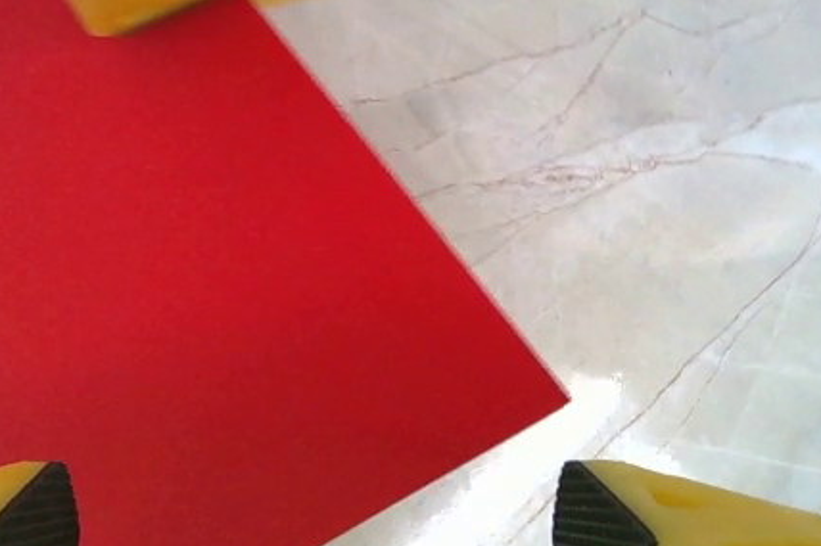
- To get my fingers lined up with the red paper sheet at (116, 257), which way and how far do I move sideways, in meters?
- Close to 0.029m to the left.
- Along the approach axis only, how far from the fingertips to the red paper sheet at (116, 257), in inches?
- I'd say 1.1in.
